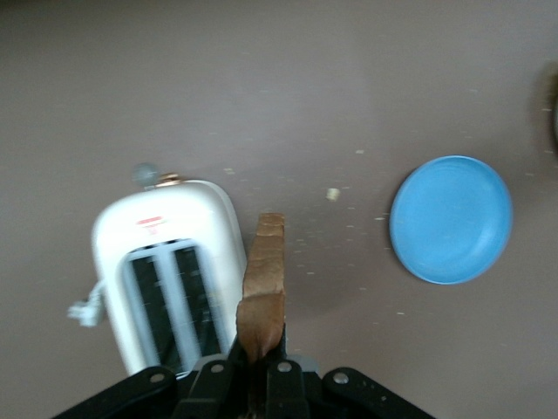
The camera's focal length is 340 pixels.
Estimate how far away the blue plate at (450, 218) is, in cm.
52.0
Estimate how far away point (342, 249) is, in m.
0.519
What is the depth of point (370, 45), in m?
0.491
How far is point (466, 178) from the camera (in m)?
0.525
